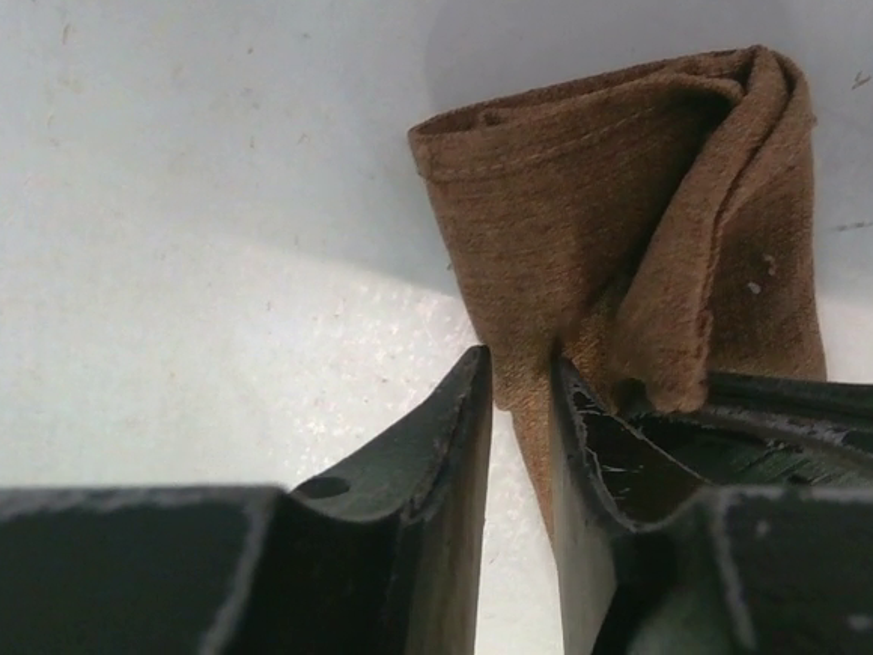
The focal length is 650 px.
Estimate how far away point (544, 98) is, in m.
0.140
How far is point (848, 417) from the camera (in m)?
0.111
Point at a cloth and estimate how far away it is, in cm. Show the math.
Location: (619, 181)
Endpoints: (476, 328), (811, 214)
Size in pixels = √((811 - 476)² + (328 - 214)²) = 354 px
Physical size ≈ 7.7 cm
Distance from the camera = focal length × physical size / size in pixels = 650 × 7.7 / 354 = 14.1 cm
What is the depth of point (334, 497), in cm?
7.2
